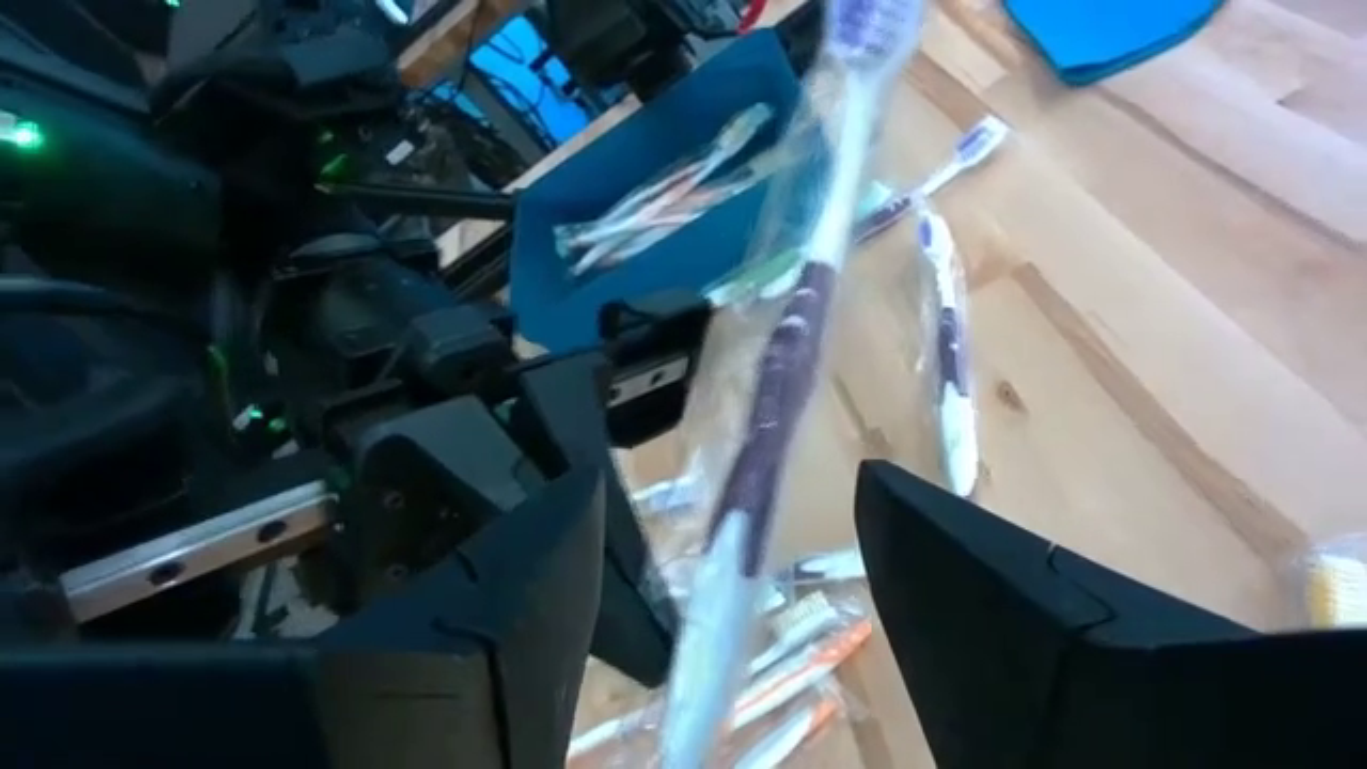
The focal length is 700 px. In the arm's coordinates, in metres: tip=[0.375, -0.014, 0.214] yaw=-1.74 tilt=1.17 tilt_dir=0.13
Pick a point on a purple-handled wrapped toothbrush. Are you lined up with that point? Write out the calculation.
Purple-handled wrapped toothbrush: at (780, 385)
Going straight down, the gripper lands at: (1072, 765)
Gap right in the image ≈ -0.001 m
Gap up in the image ≈ 0.038 m
Image right, in the arm's axes = (cos(yaw), sin(yaw)) = (cos(-1.74), sin(-1.74)) = (-0.168, -0.986)
Image up, in the arm's axes = (-sin(yaw), cos(yaw)) = (0.986, -0.168)
Move = gap right × image right + gap up × image up = -0.001 × (-0.168, -0.986) + 0.038 × (0.986, -0.168) = (0.038, -0.005) m
New position = tip + move = (0.375, -0.014) + (0.038, -0.005) = (0.413, -0.019) m
Length of the move = √(0.038² + (-0.005)²) = 0.038 m
Lined up (within 0.02 m)? 0.038 ≥ 0.02, so no
